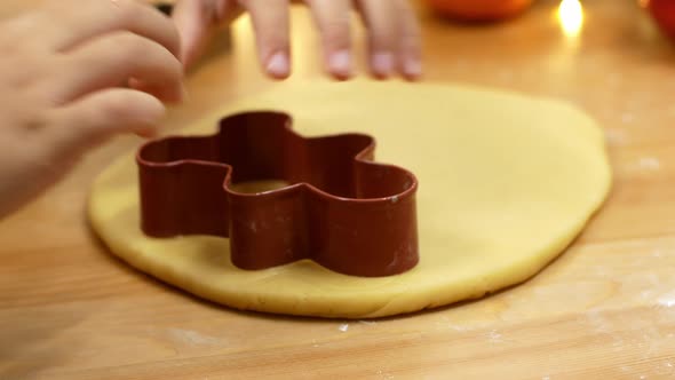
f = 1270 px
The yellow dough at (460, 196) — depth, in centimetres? Roughly 43.8 centimetres from the viewpoint.
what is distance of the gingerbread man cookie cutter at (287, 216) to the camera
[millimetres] Approximately 389 millimetres.
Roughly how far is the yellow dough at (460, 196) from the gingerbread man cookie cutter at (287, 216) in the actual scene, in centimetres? 7.6 centimetres
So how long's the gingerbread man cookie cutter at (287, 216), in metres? 0.090 metres or so.
